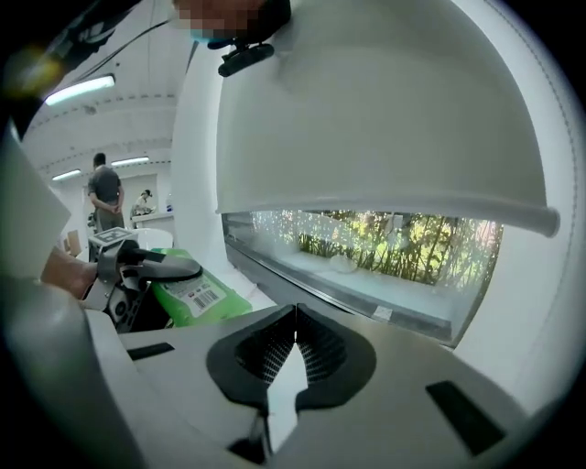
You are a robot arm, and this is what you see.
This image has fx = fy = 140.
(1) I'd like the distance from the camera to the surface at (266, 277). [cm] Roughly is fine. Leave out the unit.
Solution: 50
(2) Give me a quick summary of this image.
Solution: A fisheye wrist view shows black gripper fingers in front of a window with a pale roller blind, with a green barcoded package on the left and people in a white room behind.
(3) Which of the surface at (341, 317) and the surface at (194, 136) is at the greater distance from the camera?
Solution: surface at (194, 136)
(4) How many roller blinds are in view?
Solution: One
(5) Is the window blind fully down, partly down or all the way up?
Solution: Partly down
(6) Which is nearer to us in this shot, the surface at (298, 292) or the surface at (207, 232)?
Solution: surface at (298, 292)
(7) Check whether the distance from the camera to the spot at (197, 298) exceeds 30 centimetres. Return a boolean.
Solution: False
